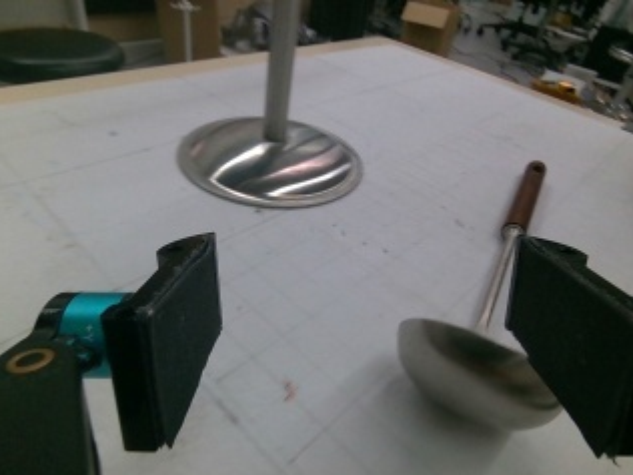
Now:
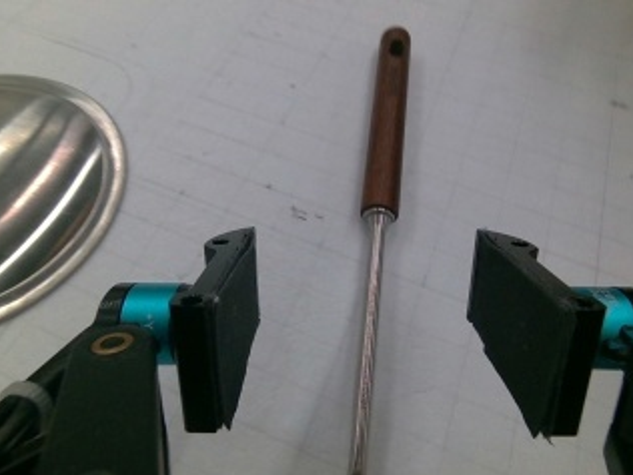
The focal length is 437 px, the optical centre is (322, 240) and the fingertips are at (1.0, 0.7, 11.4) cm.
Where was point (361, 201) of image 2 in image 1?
[503, 223]
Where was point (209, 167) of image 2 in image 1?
[409, 189]
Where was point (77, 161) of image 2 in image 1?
[333, 165]
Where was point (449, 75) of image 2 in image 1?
[569, 197]
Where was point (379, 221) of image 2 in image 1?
[514, 231]
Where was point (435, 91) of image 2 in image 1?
[559, 201]
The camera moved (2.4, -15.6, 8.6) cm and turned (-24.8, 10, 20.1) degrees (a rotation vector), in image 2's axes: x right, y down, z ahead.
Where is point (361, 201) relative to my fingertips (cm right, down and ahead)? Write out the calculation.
In image 1: (503, 223)
Lens distortion: small
Corrected for the turn = (503, 223) rotated by (24.8, -10, -20.1) degrees = (386, -30)
Parallax in y = -30 − 201 = -231 px
Pixels from centre = -30 − 240 = -270 px
Depth = (focal length × move down − pixels from centre × move ahead) ÷ parallax = (437 × (-15.6) − (-270) × 8.6) ÷ (-231) = (-6817.2 − (-2322)) ÷ (-231) = -4495.2 ÷ (-231) = 19.5 cm
Right of the camera = (x − centre x) × depth ÷ focal length = (361 − 322) × 19.5 ÷ 437 = 1.7 cm
Down from the camera = (y − centre y) × depth ÷ focal length = (201 − 240) × 19.5 ÷ 437 = -1.7 cm
From the fingertips = (right, down, depth) − fingertips = (1.7, -1.7, 19.5) − (1.0, 0.7, 11.4) = (0.7, -2.4, 8.1) cm
Between the fingers? no
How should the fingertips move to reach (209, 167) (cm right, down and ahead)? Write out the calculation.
In image 1: (409, 189)
Lens distortion: small
Corrected for the turn = (409, 189) rotated by (24.8, -10, -20.1) degrees = (277, -40)
Parallax in y = -40 − 167 = -207 px
Pixels from centre = -40 − 240 = -280 px
Depth = (focal length × move down − pixels from centre × move ahead) ÷ parallax = (437 × (-15.6) − (-280) × 8.6) ÷ (-207) = (-6817.2 − (-2408)) ÷ (-207) = -4409.2 ÷ (-207) = 21.3 cm
Right of the camera = (x − centre x) × depth ÷ focal length = (209 − 322) × 21.3 ÷ 437 = -5.5 cm
Down from the camera = (y − centre y) × depth ÷ focal length = (167 − 240) × 21.3 ÷ 437 = -3.6 cm
From the fingertips = (right, down, depth) − fingertips = (-5.5, -3.6, 21.3) − (1.0, 0.7, 11.4) = (-6.5, -4.3, 9.9) cm
Between the fingers? no
